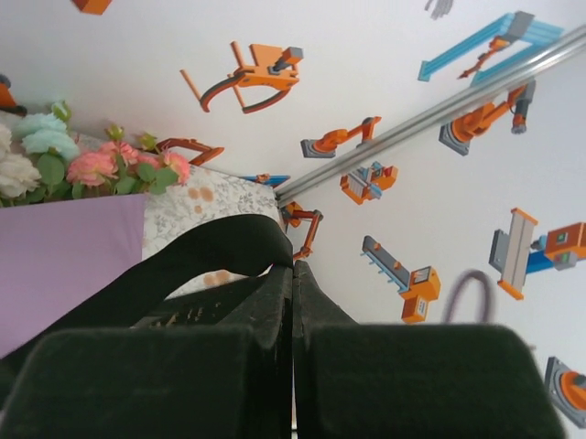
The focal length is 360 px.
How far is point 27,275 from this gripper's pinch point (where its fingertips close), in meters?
0.506

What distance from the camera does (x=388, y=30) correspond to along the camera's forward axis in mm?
612

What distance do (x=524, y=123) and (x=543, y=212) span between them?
200mm

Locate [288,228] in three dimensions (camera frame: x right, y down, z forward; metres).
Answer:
(-0.002, 0.025, 1.115)

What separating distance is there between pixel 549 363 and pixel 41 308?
0.883 m

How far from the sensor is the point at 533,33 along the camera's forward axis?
696 mm

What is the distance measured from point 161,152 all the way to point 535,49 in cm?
80.0

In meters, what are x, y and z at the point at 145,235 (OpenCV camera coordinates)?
(-0.271, 0.029, 0.670)

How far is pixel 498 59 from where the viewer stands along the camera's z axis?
748 millimetres

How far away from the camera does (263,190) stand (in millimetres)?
1031

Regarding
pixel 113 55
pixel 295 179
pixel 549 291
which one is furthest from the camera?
pixel 295 179

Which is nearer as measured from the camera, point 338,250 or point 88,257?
point 88,257

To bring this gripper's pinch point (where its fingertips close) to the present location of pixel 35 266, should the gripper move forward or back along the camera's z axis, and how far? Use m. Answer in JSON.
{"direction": "forward", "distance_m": 0.355}

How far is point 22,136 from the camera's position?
531mm

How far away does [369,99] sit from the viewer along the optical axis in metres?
0.780

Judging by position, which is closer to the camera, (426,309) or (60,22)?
(60,22)

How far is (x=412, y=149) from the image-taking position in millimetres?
906

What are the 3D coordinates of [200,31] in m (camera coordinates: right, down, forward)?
(-0.132, -0.282, 0.531)

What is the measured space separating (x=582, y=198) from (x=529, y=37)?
333 mm

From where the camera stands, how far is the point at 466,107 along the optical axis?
0.834 metres

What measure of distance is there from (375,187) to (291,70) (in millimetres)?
422

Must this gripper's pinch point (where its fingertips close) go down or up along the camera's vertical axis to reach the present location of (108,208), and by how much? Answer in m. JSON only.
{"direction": "up", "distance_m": 0.037}

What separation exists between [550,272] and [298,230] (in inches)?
24.89

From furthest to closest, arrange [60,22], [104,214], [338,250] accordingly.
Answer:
[338,250] → [104,214] → [60,22]

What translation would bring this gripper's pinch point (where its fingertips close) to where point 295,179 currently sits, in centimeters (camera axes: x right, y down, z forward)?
(1.6, -13.9, 92.2)

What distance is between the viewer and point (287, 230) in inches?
44.00
